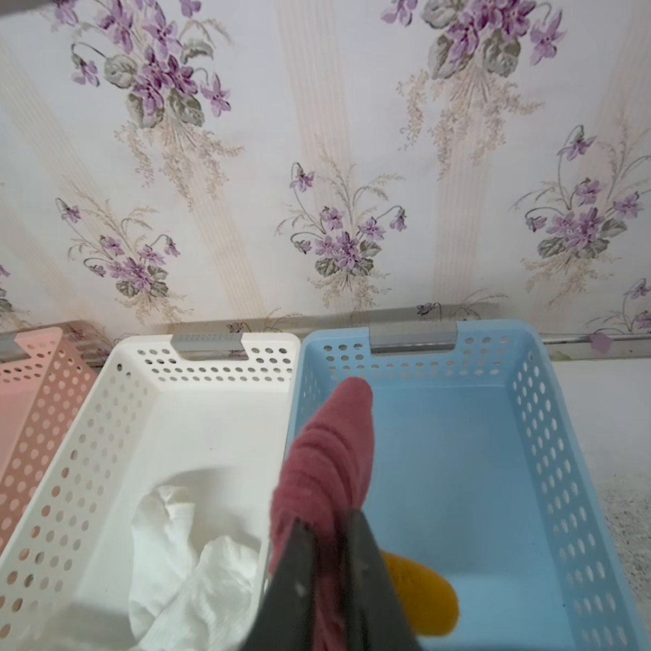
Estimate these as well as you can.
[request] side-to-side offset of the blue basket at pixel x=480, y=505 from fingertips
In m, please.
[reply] right by 0.134 meters
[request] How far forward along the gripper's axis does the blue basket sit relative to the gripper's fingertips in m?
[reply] 0.156 meters
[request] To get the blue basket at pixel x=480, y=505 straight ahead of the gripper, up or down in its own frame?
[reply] down
